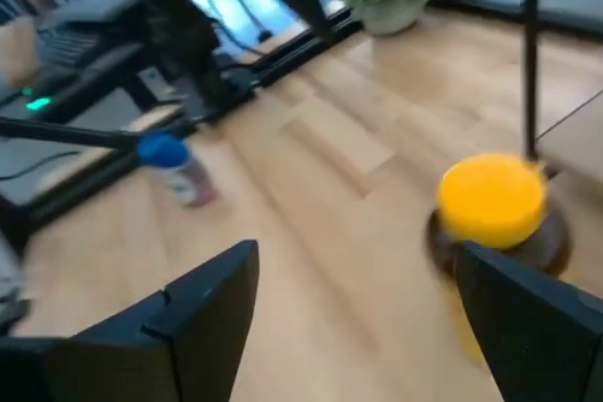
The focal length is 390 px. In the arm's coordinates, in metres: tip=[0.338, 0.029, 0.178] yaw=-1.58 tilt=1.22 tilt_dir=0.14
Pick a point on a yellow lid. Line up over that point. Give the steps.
Yellow lid: pixel (491, 193)
Going straight down, the gripper lands: below the picture
Gap right in the picture ≈ 0.048 m
Gap up in the picture ≈ 0.062 m
Picture right, in the arm's axes = (cos(yaw), sin(yaw)) = (cos(-1.58), sin(-1.58)) = (-0.009, -1.000)
Picture up, in the arm's axes = (-sin(yaw), cos(yaw)) = (1.000, -0.009)
Move = gap right * picture right + gap up * picture up = 0.048 * (-0.009, -1.000) + 0.062 * (1.000, -0.009) = (0.062, -0.049) m
New position = tip + move = (0.338, 0.029) + (0.062, -0.049) = (0.400, -0.020) m
Distance to move = sqrt(0.062^2 + (-0.049)^2) = 0.079 m
Lined up already (within 0.02 m)? 0.079 >= 0.02, so no
